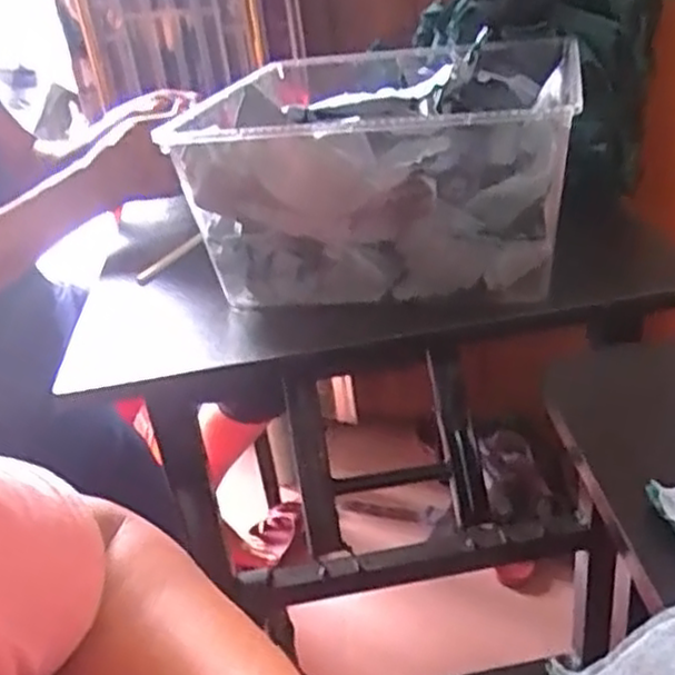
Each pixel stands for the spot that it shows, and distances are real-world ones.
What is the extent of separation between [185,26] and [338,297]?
998 millimetres

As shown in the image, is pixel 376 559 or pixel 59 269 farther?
pixel 59 269

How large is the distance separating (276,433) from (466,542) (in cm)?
84.1

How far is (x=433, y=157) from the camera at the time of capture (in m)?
0.581

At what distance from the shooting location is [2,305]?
3.373 ft

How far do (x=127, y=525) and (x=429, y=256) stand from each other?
32.1cm

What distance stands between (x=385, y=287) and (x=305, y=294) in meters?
0.063

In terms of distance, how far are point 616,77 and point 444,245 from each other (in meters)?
0.325

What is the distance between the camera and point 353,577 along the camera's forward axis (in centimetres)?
70.9

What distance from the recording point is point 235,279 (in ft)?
2.090

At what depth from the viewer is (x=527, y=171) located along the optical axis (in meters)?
0.625

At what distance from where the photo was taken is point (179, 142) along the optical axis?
57.2cm

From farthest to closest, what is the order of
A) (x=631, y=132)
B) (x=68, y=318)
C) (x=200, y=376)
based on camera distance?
(x=68, y=318) > (x=631, y=132) > (x=200, y=376)

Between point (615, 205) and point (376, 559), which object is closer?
point (376, 559)

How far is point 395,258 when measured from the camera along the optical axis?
24.44 inches

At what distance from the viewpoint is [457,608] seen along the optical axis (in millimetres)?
1369

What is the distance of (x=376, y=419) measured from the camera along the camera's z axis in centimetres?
183.7

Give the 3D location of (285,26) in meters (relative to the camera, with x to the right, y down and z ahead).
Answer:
(-0.089, -0.531, 1.391)

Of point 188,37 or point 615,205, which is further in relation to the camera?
point 188,37

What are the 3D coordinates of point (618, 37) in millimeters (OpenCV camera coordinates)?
(260, -277, 744)

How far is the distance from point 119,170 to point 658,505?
0.665 metres

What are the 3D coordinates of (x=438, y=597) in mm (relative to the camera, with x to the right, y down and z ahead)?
(177, 456, 1386)

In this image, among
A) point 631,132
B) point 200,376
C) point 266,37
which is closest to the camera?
point 200,376
